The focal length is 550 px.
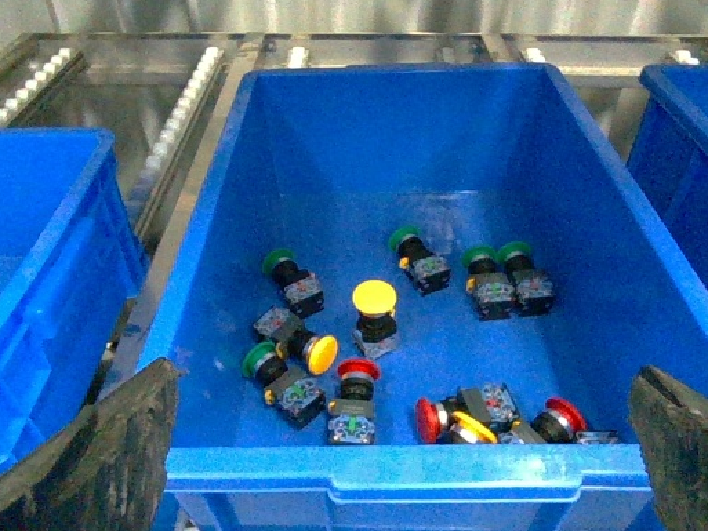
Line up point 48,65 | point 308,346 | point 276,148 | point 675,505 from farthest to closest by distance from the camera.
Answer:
point 48,65 > point 276,148 > point 308,346 > point 675,505

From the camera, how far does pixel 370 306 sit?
0.520 metres

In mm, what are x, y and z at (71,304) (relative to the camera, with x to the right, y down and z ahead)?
(-233, 32, 449)

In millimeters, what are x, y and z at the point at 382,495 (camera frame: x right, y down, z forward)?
(14, 114, 273)

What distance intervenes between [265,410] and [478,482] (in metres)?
0.260

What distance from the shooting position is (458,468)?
0.909 ft

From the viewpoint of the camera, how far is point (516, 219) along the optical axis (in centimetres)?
70.8

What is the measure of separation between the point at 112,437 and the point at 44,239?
0.409 m

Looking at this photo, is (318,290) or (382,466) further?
(318,290)

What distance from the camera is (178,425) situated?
346 mm

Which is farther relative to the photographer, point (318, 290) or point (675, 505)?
point (318, 290)

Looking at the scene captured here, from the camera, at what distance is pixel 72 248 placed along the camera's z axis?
1.465 ft

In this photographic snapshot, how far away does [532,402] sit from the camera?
0.500m

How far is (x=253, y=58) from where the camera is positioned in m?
0.997

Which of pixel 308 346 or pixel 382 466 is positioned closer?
pixel 382 466

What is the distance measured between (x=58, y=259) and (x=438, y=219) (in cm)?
44.7

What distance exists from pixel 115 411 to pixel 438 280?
0.538 m

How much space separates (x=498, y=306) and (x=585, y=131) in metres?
0.192

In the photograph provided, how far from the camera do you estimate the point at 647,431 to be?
3.73 inches

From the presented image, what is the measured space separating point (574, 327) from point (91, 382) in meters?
0.459

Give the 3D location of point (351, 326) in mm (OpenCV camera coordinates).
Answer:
(-3, 63, 572)

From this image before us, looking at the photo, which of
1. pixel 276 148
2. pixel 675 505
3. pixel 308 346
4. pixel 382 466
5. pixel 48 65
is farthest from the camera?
pixel 48 65

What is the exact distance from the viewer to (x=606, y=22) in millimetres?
1047
